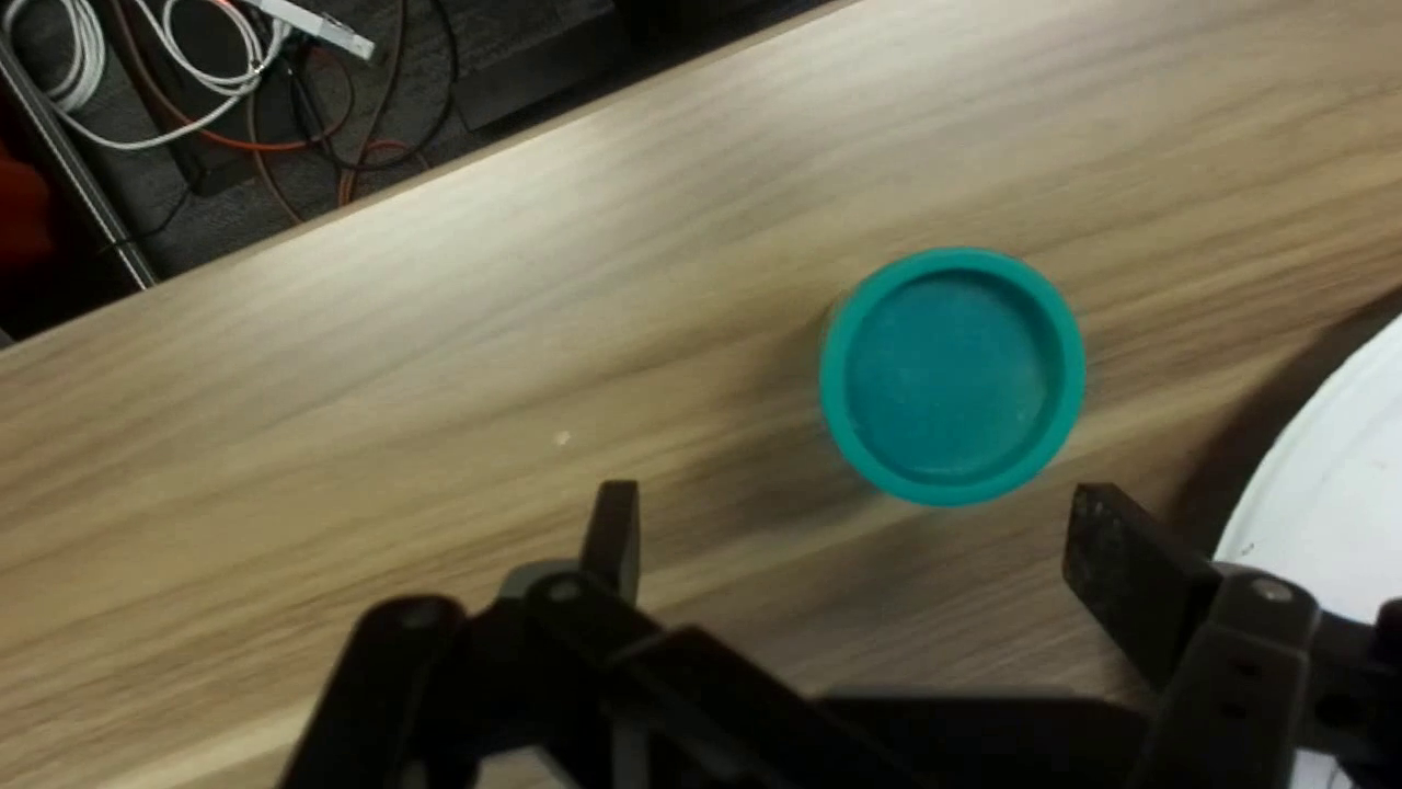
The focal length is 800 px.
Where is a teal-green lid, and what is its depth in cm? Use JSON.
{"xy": [951, 376], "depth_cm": 16.1}
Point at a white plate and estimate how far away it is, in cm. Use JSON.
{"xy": [1317, 518], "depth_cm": 21.3}
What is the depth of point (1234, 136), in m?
0.198
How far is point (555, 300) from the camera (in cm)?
20.8
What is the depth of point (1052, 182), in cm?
20.1
